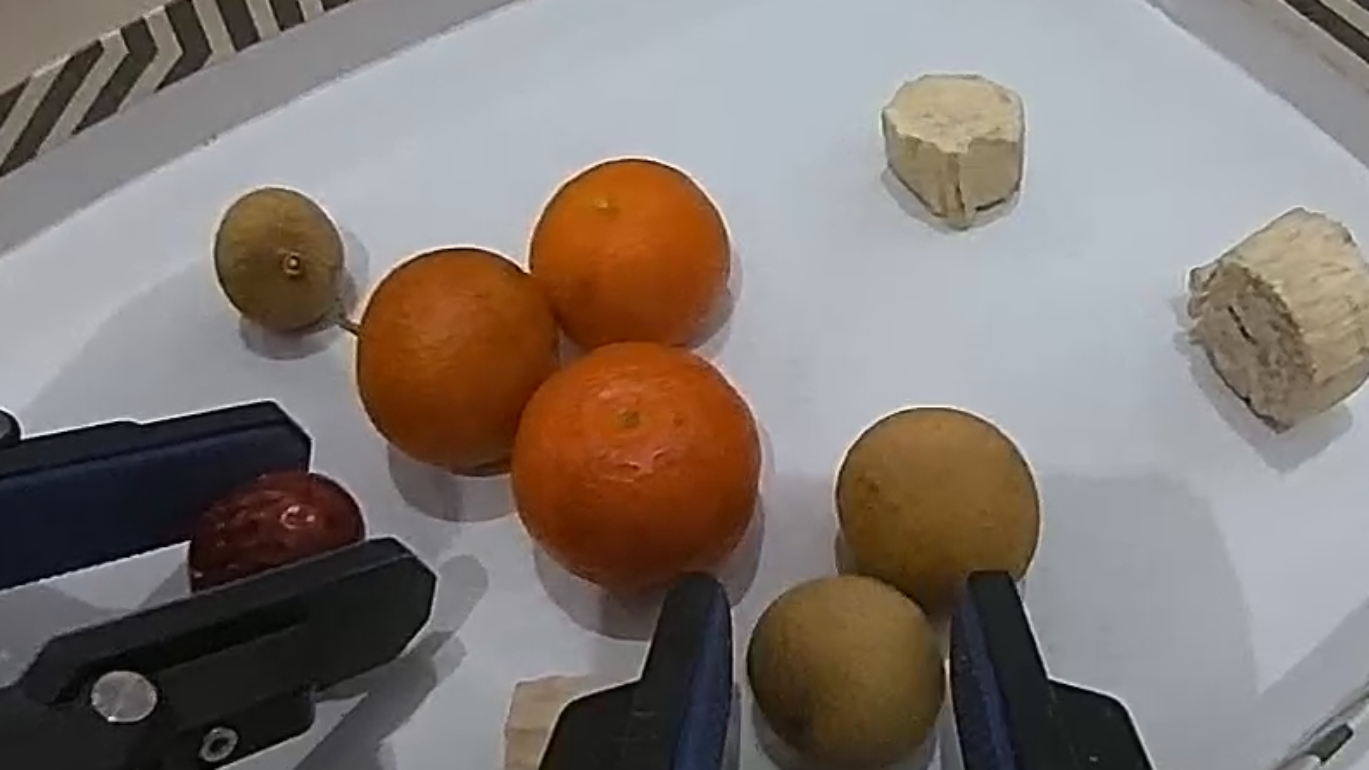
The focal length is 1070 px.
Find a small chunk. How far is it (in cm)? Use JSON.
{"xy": [952, 132], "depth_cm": 18.3}
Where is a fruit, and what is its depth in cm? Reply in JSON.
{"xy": [636, 451], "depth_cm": 13.1}
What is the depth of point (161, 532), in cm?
12.5
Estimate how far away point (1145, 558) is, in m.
0.150
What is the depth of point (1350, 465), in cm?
15.8
